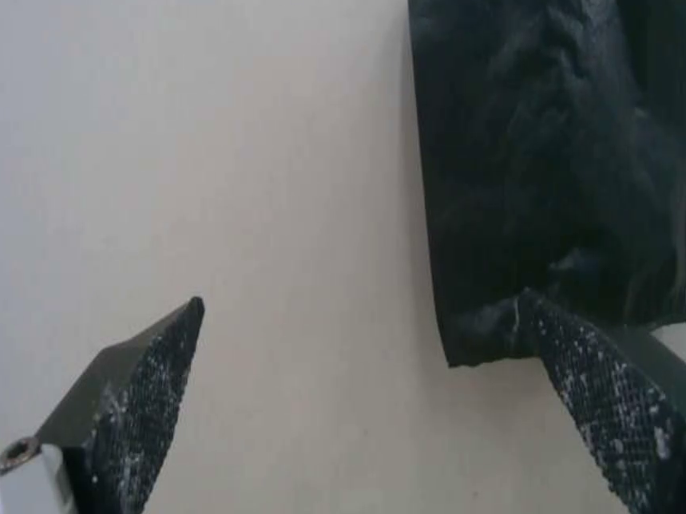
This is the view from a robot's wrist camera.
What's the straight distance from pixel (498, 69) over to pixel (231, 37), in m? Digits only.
0.252
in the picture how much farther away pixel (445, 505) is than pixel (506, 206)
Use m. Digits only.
0.137
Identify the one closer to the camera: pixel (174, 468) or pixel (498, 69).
pixel (498, 69)
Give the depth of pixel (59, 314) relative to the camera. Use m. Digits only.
0.426
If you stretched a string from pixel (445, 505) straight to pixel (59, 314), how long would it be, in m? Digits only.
0.506
